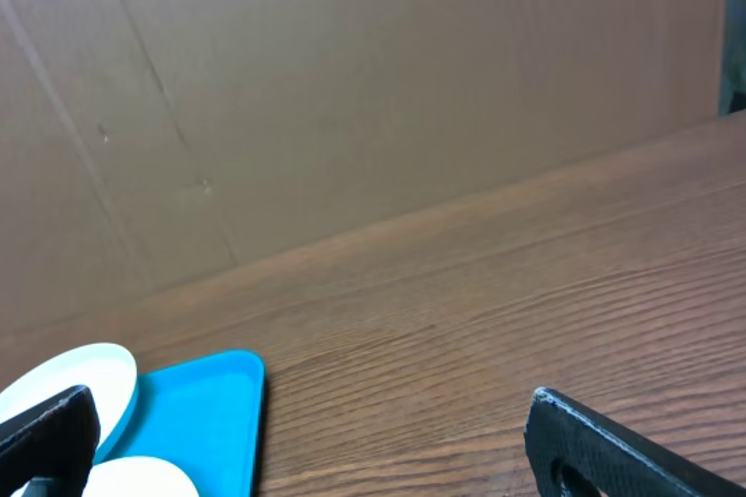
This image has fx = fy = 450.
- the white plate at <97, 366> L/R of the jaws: left
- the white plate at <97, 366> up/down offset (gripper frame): down 23.5cm
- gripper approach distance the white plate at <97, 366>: 29.7cm
